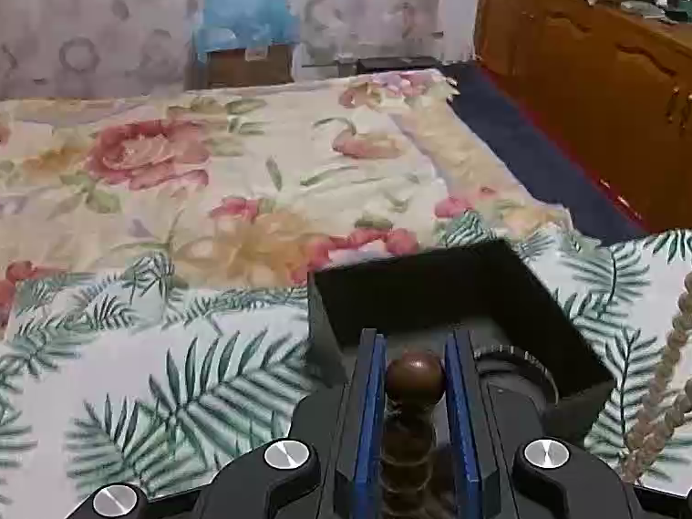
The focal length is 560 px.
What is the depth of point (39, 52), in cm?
161.9
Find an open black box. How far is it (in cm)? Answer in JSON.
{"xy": [453, 306], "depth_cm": 35.6}
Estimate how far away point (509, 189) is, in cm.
107.4
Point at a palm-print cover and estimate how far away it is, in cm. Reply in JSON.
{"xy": [125, 407], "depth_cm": 27.3}
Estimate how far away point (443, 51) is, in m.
2.29
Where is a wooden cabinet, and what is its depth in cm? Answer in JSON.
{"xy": [645, 96], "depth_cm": 154.1}
